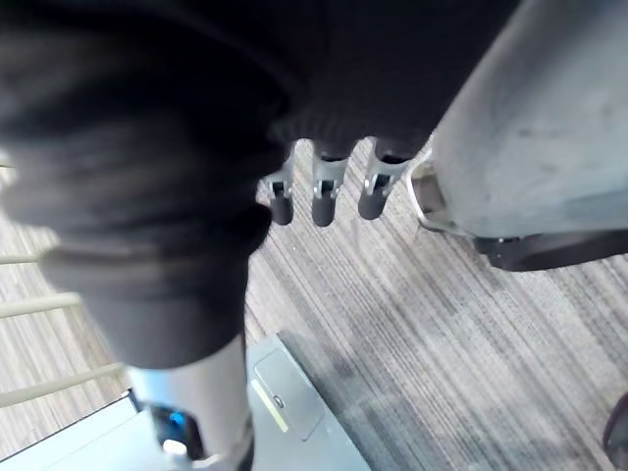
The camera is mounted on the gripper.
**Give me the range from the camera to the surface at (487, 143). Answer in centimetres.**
14.1

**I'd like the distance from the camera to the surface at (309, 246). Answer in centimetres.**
52.7

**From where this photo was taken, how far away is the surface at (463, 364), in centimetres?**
44.4

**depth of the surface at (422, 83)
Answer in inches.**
2.4

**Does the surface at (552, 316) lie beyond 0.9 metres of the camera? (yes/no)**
no

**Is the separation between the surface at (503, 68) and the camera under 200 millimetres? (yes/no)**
yes

